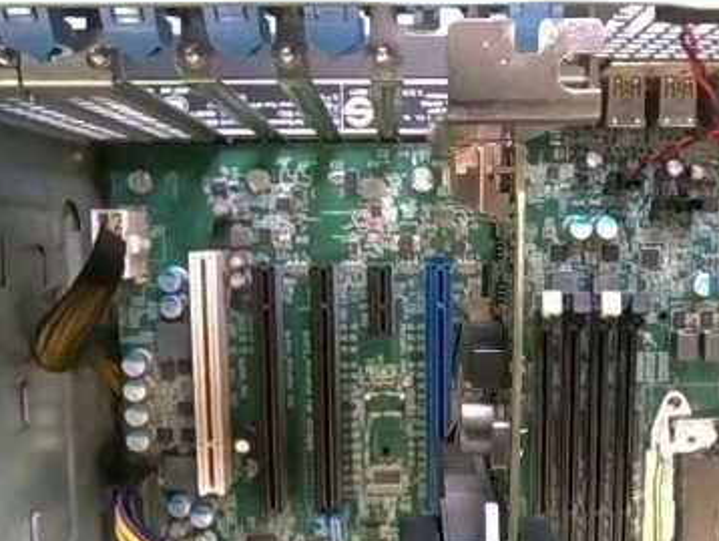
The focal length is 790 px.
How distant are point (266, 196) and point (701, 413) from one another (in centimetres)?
17.9

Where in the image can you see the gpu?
(476, 445)

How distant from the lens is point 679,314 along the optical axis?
0.925ft

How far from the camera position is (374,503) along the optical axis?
28.9 centimetres

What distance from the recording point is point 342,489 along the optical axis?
11.41 inches

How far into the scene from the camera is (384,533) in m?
0.289

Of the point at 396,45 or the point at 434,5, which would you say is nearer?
the point at 434,5

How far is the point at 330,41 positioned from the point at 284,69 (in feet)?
0.049

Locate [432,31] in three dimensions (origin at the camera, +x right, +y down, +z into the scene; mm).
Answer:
(16, -51, 174)

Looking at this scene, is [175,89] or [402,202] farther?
[402,202]

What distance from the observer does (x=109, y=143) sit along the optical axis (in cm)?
28.9

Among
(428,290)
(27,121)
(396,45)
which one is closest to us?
(396,45)

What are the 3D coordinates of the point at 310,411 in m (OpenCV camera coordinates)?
(-0.018, 0.052, 0.288)

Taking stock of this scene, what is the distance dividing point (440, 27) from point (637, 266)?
14.8 centimetres

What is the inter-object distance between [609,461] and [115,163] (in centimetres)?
20.9

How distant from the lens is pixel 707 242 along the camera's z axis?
281 mm

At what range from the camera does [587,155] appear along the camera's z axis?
27.1cm

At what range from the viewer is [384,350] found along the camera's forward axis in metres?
0.288
